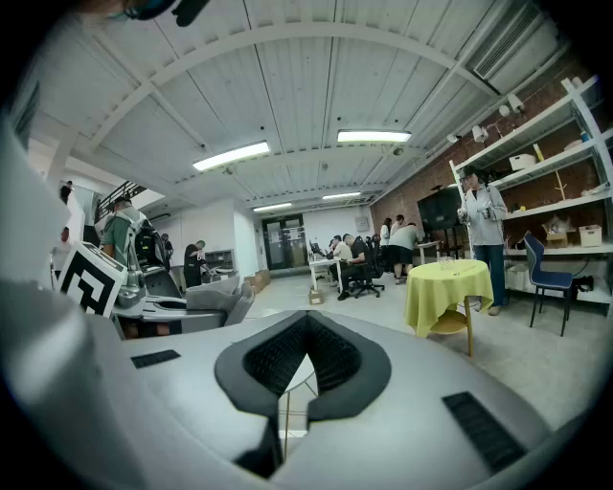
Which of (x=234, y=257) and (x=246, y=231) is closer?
(x=234, y=257)

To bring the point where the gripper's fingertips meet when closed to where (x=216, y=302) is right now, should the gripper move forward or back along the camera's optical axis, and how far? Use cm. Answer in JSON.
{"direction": "forward", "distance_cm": 5.4}

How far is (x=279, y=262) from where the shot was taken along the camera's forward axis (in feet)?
16.039

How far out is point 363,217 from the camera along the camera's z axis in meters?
5.053

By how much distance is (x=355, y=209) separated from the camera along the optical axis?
508.4 centimetres

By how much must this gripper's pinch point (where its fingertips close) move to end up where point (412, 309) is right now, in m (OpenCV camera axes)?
(0.773, 0.460, 0.773)

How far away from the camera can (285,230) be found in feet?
16.287

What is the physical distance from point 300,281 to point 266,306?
6.135 feet

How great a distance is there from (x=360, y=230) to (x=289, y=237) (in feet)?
8.223

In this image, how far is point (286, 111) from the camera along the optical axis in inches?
62.44

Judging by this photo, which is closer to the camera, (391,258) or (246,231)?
(391,258)

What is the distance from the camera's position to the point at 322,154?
8.194 ft

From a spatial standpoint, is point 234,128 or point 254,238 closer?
point 234,128

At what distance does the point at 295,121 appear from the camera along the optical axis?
5.841 feet

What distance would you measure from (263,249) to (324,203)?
8.595ft

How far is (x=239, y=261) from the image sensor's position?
3696 mm

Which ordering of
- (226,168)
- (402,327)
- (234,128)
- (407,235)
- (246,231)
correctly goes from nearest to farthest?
(402,327) → (234,128) → (226,168) → (407,235) → (246,231)

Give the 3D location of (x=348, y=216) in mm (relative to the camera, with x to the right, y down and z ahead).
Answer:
(1416, -839, 5050)

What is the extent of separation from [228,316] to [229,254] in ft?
13.037

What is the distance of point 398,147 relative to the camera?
2.042 m

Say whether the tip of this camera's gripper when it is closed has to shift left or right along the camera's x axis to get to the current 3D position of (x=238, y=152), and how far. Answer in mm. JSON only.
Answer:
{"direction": "left", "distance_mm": 970}

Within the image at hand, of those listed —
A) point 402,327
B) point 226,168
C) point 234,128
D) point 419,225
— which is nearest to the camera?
point 402,327

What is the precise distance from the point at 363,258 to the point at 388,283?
3.347 feet

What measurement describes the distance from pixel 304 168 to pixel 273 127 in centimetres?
143.5

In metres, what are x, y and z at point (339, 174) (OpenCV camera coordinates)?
(0.845, -1.786, 3.715)

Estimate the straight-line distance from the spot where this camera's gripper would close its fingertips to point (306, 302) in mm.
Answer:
2748

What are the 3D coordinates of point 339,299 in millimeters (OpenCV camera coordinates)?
(563, 1067, 2496)
